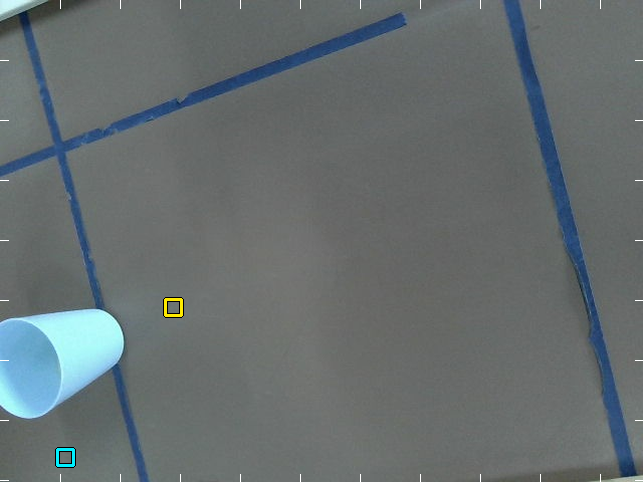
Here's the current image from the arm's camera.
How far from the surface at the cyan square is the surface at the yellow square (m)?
approximately 0.195 metres
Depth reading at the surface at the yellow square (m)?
approximately 0.406 metres
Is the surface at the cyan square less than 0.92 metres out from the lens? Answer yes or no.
yes
